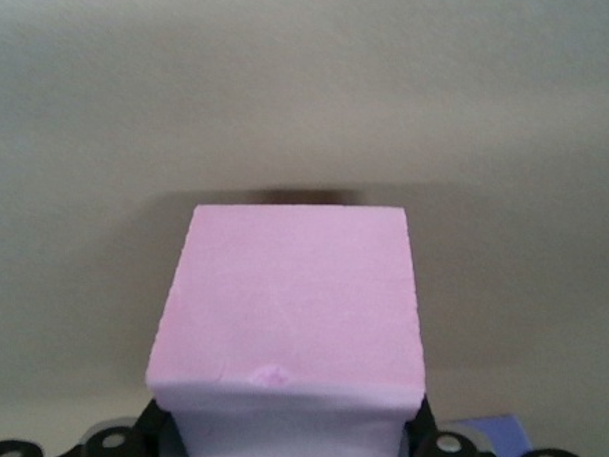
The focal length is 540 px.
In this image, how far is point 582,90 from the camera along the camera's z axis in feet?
0.566

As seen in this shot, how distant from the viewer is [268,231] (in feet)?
0.490

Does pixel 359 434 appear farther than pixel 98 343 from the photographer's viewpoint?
No

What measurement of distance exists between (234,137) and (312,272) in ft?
0.207

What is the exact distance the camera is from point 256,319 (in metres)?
0.130

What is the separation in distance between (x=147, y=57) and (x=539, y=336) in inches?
7.05

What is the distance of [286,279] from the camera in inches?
5.42

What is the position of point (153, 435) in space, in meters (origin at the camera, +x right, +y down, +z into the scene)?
(-0.034, 0.047, 0.124)

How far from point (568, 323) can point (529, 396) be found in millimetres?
38

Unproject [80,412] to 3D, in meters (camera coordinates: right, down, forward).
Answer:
(-0.091, 0.075, 0.225)

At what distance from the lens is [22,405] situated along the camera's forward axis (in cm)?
22.3

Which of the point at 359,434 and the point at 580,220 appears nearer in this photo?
the point at 359,434

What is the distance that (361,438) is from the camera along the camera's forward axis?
0.429 feet

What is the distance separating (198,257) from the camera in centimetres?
14.4

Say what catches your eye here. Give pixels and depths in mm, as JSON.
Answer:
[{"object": "pink block", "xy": [283, 325], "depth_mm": 128}]

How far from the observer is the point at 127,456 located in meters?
0.112

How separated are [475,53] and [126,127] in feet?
0.381

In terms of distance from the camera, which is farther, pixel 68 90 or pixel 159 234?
pixel 159 234
